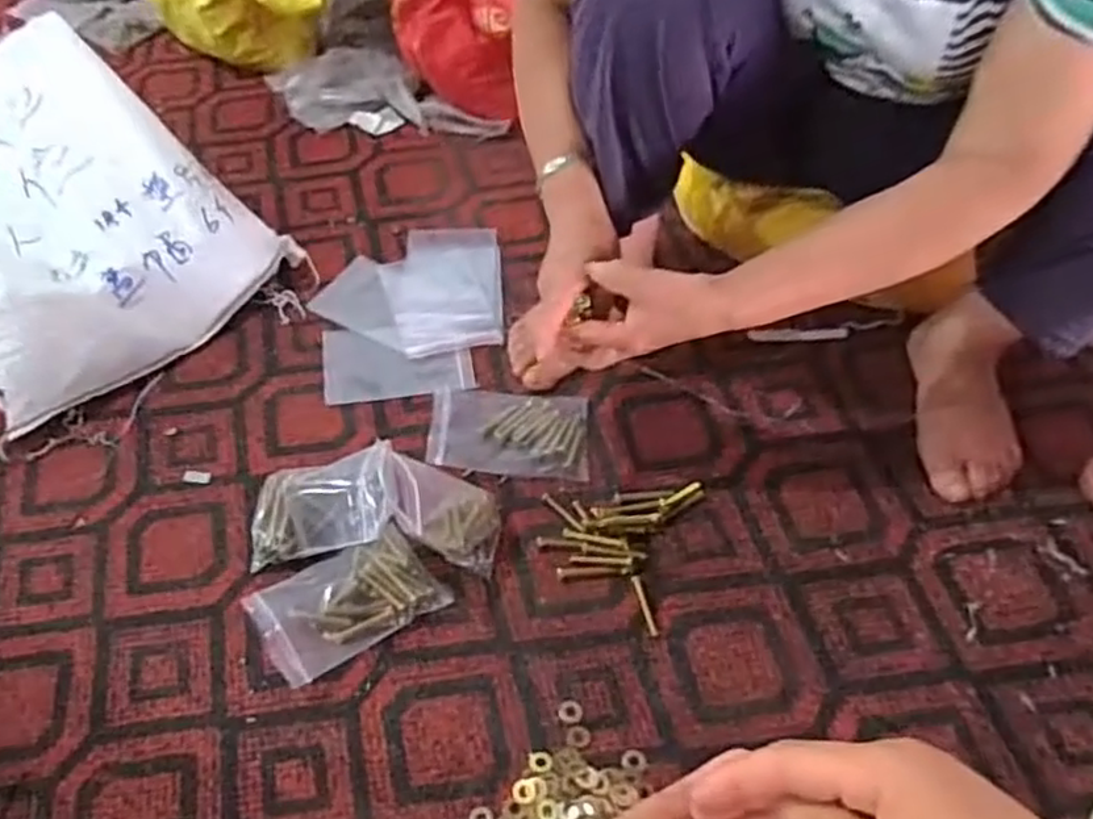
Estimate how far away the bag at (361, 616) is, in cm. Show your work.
Edge pixels: (263, 651), (423, 562)
Physical span ≈ 15.2 cm
Span in pixels = √((423 − 263)² + (651 − 562)²) = 183 px
Focal length ≈ 820 px
Distance from the camera = focal length × physical span / span in pixels = 820 × 15.2 / 183 = 68.1 cm
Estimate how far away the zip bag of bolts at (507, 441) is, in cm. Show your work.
Edge pixels: (429, 431), (587, 442)
Physical span ≈ 15.1 cm
Span in pixels = √((587 − 429)² + (442 − 431)²) = 158 px
Distance from the camera = focal length × physical span / span in pixels = 820 × 15.1 / 158 = 78.4 cm
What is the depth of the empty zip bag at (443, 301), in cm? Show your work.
Edge pixels: (442, 229), (442, 354)
Physical span ≈ 13.7 cm
Span in pixels = 354 − 229 = 125 px
Distance from the camera = focal length × physical span / span in pixels = 820 × 13.7 / 125 = 89.9 cm
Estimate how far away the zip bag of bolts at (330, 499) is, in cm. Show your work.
Edge pixels: (250, 528), (391, 486)
Physical span ≈ 12.6 cm
Span in pixels = √((391 − 250)² + (528 − 486)²) = 147 px
Distance from the camera = focal length × physical span / span in pixels = 820 × 12.6 / 147 = 70.3 cm
